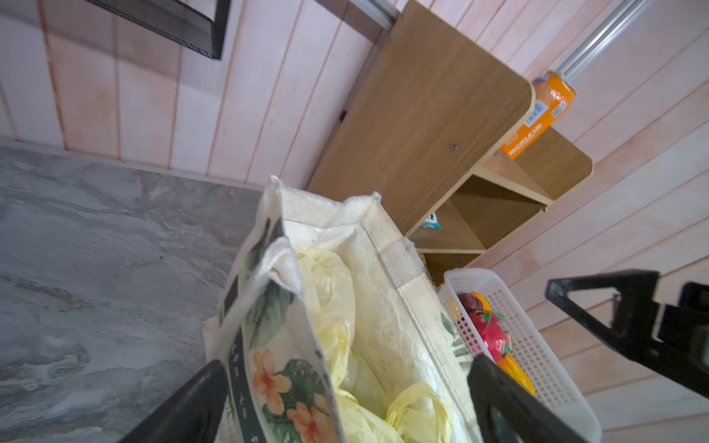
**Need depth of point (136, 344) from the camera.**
approx. 28.9 cm

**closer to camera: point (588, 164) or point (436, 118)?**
point (436, 118)

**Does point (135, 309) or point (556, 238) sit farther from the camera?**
point (556, 238)

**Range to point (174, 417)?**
approx. 6.7 cm

